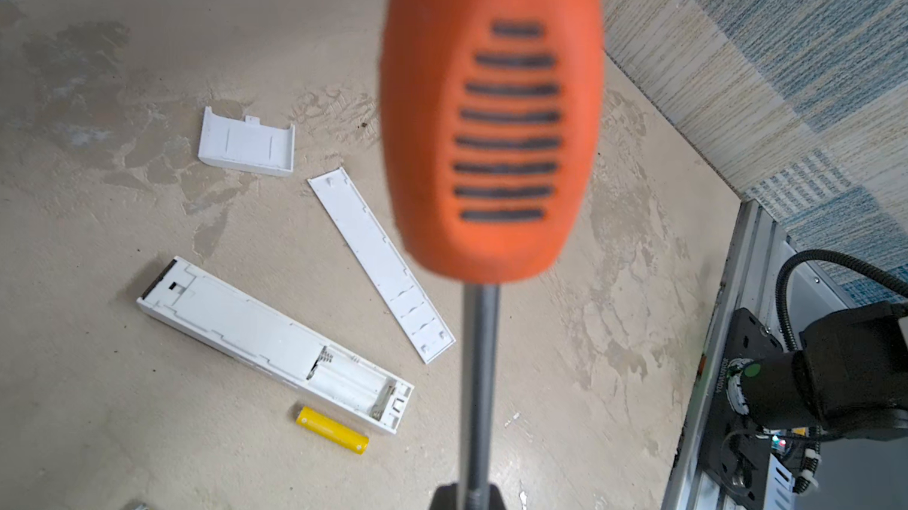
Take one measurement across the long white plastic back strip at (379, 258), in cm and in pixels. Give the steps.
Real size: about 15.0 cm
Edges: (324, 174), (441, 352)
Size in the image = sqrt((441 - 324)^2 + (352 - 174)^2) = 213 px
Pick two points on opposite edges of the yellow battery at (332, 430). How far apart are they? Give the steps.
Real size: about 4.2 cm
Edges: (299, 413), (365, 447)
Size in the image = sqrt((365 - 299)^2 + (447 - 413)^2) = 74 px
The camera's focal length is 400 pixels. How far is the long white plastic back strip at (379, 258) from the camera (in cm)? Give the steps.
Distance = focal length * real size / size in the image = 400 * 15.0 / 213 = 28.2 cm
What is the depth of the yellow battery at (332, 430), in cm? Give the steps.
Distance = focal length * real size / size in the image = 400 * 4.2 / 74 = 22.7 cm
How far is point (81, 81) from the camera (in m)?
0.253
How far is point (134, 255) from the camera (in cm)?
23.1
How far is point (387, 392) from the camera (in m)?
0.244
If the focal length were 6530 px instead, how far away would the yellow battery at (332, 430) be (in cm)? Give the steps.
Distance = focal length * real size / size in the image = 6530 * 4.2 / 74 = 370.6 cm
